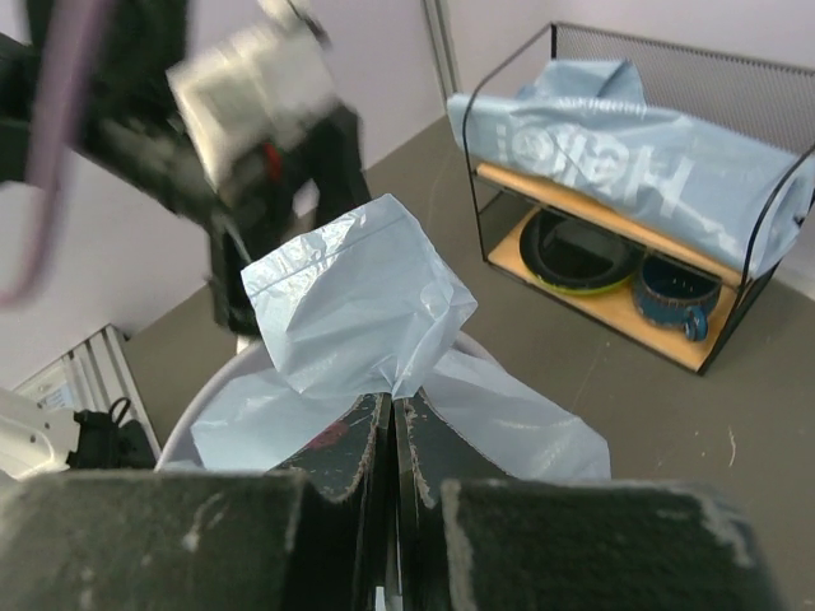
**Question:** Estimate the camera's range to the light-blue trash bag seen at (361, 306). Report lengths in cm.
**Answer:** 11.4cm

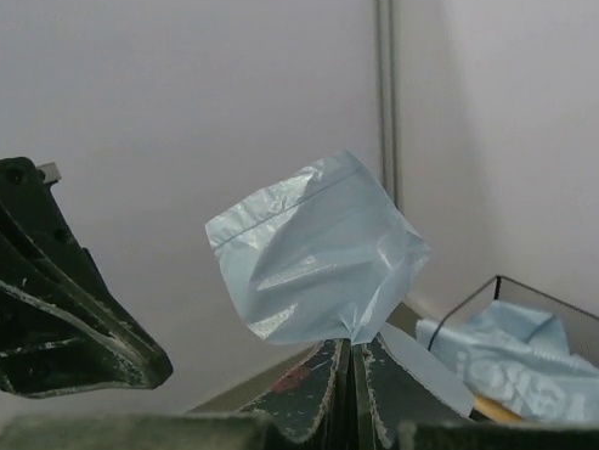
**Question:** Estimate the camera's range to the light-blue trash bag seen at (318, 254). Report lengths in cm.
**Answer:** 11.5cm

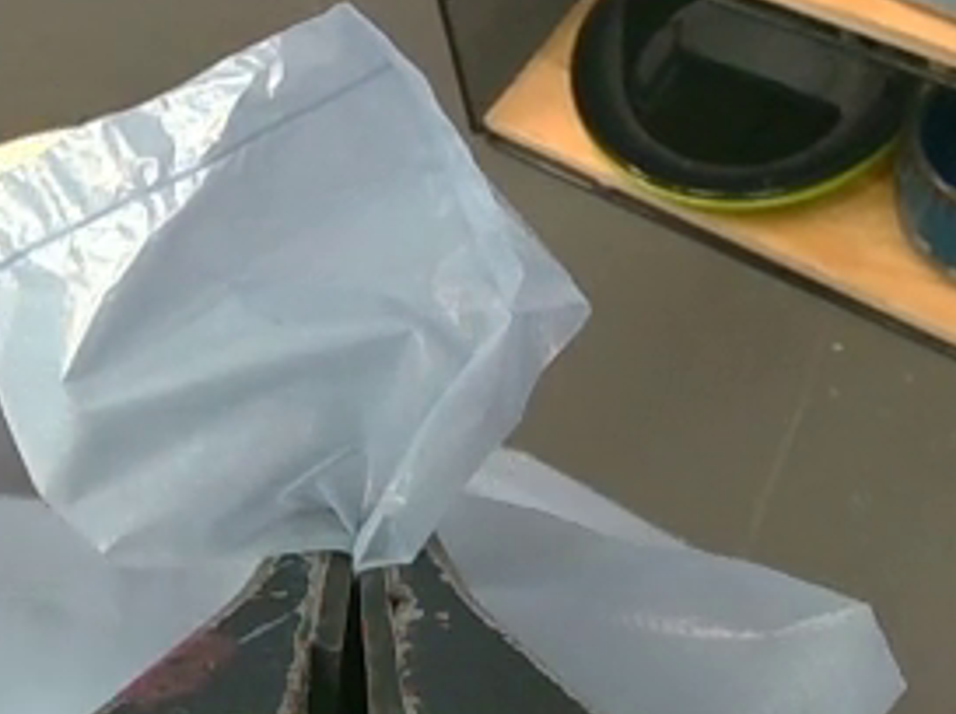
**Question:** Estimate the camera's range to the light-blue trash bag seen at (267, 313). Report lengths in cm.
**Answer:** 11.4cm

